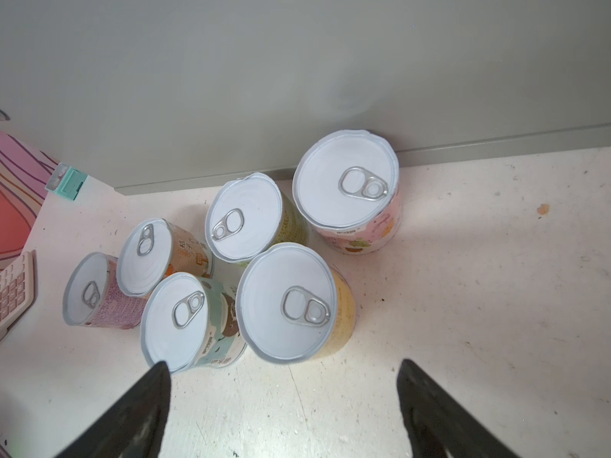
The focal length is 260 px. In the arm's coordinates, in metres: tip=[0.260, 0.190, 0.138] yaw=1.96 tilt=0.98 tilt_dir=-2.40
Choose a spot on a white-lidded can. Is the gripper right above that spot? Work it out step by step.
White-lidded can: pixel (346, 175)
Spot straight below the gripper: (350, 362)
Error right in the image ≈ 0.024 m
Error up in the image ≈ 0.114 m
Image right, in the arm's axes = (cos(yaw), sin(yaw)) = (cos(1.96), sin(1.96)) = (-0.379, 0.925)
Image up, in the arm's axes = (-sin(yaw), cos(yaw)) = (-0.925, -0.379)
Move = error right × image right + error up × image up = 0.024 × (-0.379, 0.925) + 0.114 × (-0.925, -0.379) = (-0.115, -0.021) m
New position = tip + move = (0.260, 0.190) + (-0.115, -0.021) = (0.145, 0.169) m
Length of the move = √((-0.115)² + (-0.021)²) = 0.117 m
Lined up (within 0.02 m)? 0.117 ≥ 0.02, so no
